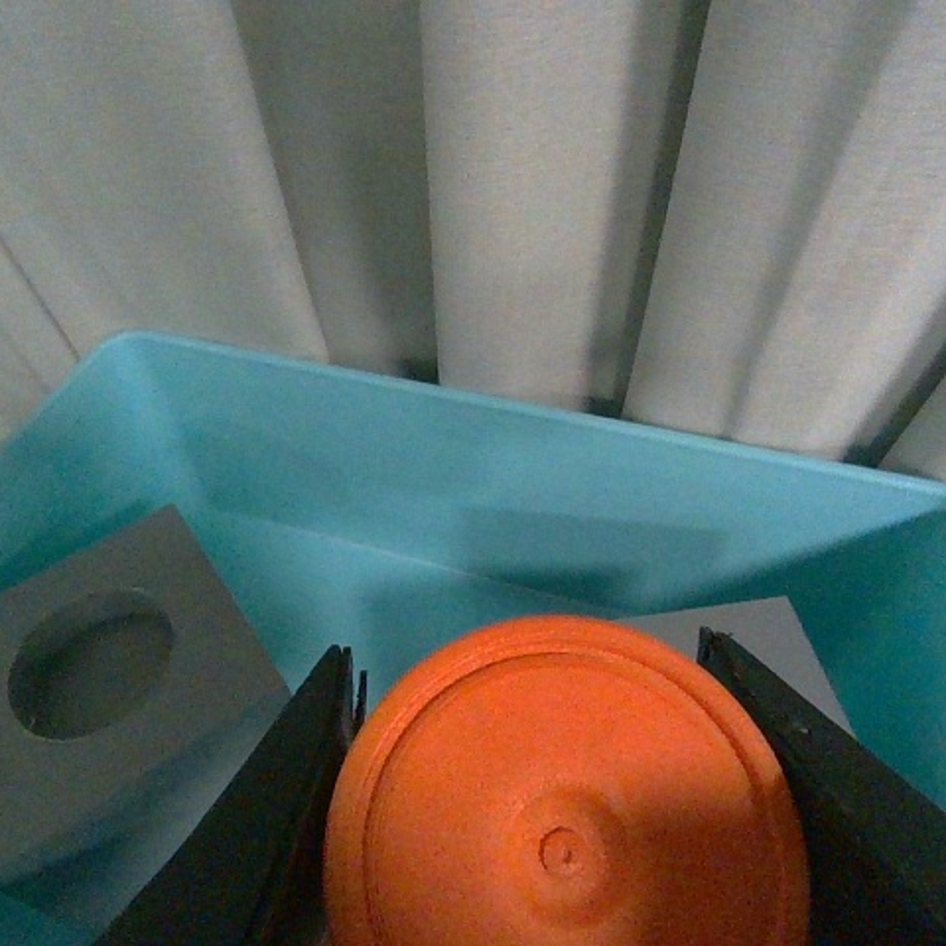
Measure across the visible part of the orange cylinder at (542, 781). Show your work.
True size ≈ 4.4 cm
Endpoints: (339, 781), (785, 781)
Size in the image = 785 − 339 = 446 px
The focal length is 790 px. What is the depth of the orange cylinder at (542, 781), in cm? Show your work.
Depth = focal length × true size / size in the image = 790 × 4.4 / 446 = 7.8 cm
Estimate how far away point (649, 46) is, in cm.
18.0
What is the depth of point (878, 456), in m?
0.256
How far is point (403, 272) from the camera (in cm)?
26.5
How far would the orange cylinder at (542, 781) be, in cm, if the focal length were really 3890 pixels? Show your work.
Depth = focal length × true size / size in the image = 3890 × 4.4 / 446 = 38.4 cm
